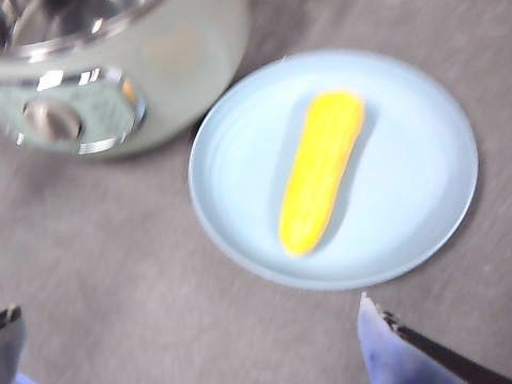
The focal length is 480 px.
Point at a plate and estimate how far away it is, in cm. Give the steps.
Location: (412, 195)
Edges: (189, 170), (478, 170)
Size in the image = 478 - 189 = 289 px
Actual size ~ 20.4 cm
Depth = focal length * actual size / size in the image = 480 * 20.4 / 289 = 33.9 cm
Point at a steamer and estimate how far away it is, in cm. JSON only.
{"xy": [92, 67], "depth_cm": 31.7}
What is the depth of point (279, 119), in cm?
40.4
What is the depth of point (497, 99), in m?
0.374
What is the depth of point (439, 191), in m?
0.347
